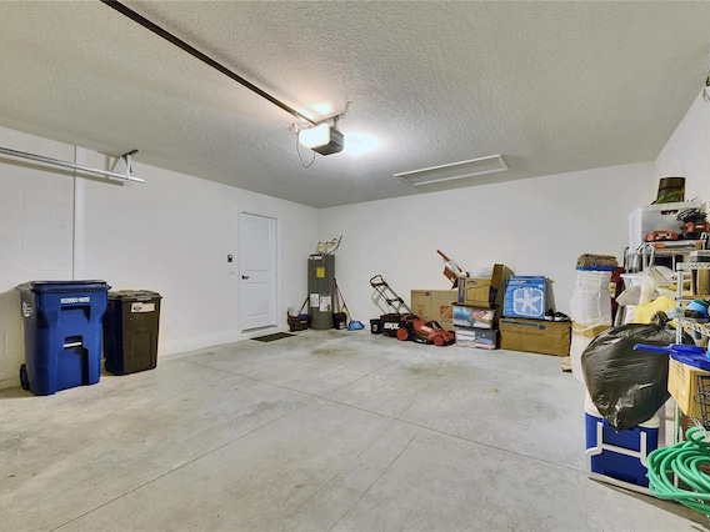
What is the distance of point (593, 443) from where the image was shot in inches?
66.2

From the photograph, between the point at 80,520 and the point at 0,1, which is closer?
the point at 80,520

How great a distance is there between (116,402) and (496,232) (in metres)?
5.34

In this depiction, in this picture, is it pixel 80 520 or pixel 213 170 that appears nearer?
pixel 80 520

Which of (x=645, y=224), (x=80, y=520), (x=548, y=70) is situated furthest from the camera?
(x=645, y=224)

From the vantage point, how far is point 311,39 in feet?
6.23

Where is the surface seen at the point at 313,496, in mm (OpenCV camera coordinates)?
(-211, 1178, 1550)

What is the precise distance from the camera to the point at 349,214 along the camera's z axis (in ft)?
21.7

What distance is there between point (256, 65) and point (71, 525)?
109 inches

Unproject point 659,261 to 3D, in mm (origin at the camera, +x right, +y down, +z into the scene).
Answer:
(2888, -41, 2845)

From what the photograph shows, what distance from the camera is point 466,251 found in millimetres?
5270

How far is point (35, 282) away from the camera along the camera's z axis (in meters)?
2.90

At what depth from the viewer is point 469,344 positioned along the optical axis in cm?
476

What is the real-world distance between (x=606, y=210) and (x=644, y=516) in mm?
4052

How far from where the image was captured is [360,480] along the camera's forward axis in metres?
1.67

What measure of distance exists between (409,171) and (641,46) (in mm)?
2730

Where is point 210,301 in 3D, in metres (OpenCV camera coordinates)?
(-2.33, 0.58, 4.93)

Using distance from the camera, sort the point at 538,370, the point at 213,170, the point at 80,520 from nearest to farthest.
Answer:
1. the point at 80,520
2. the point at 538,370
3. the point at 213,170

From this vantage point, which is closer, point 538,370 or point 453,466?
point 453,466

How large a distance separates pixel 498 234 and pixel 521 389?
2795 mm

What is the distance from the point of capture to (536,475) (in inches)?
66.7

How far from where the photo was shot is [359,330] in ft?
20.2

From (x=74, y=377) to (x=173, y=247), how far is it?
77.6 inches
